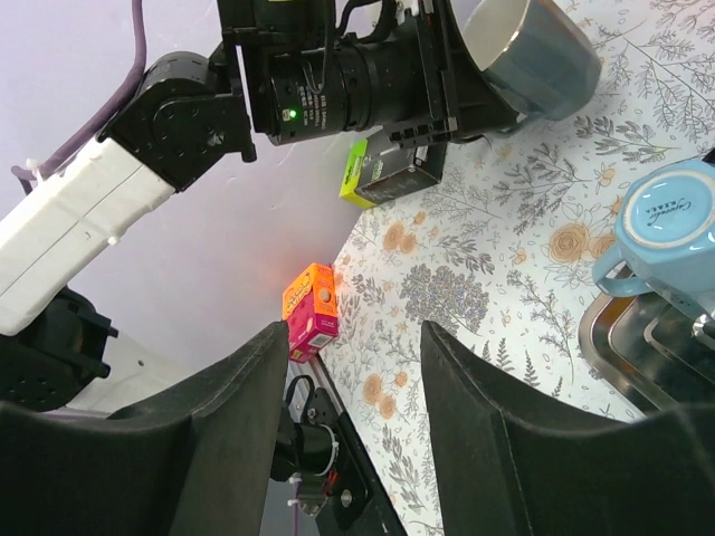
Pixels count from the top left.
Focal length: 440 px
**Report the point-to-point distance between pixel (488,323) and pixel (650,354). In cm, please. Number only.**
15.6

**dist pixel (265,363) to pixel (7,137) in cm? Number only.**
66.0

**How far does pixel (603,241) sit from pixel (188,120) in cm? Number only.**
34.7

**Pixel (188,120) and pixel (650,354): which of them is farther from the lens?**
pixel (650,354)

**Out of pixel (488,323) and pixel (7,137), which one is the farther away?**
pixel (7,137)

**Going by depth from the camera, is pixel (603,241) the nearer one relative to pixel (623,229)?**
No

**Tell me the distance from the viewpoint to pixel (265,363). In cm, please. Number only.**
11.1

